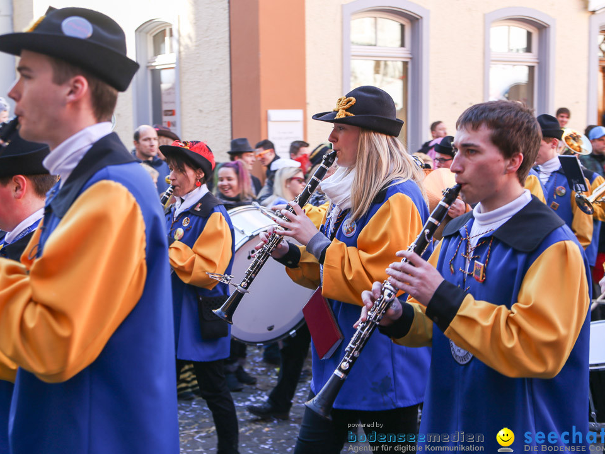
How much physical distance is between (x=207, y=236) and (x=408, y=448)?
6.31 ft

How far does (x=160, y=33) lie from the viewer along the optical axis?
11.2m

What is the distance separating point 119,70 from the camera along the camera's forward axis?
1.93 metres

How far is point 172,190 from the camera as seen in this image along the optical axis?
4.73m

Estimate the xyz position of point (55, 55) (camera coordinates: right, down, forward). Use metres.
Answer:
(-0.65, -0.45, 1.81)

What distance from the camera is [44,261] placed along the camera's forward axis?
167cm

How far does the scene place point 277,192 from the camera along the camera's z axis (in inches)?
266

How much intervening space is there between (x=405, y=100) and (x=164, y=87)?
393 centimetres

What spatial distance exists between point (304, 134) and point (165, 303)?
25.8 ft

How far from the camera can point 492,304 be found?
2.25 metres

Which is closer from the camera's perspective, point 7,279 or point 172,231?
point 7,279

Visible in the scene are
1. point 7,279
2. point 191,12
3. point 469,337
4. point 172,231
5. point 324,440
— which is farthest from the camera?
point 191,12

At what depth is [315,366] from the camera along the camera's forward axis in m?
3.41

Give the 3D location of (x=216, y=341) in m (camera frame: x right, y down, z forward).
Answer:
(-0.55, 0.72, 4.32)

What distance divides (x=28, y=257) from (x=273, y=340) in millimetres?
3426

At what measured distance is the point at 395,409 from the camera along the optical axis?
3.19m

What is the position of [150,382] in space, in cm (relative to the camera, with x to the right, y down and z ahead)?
(-43, 44, 192)

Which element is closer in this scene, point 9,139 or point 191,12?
point 9,139

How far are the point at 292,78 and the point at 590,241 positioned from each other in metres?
4.78

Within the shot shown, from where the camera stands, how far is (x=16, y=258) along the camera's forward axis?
2.30 m

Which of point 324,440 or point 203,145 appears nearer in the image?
point 324,440

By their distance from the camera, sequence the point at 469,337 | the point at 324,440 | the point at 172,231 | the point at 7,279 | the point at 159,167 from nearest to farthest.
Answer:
the point at 7,279 < the point at 469,337 < the point at 324,440 < the point at 172,231 < the point at 159,167

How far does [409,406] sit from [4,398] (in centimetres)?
177
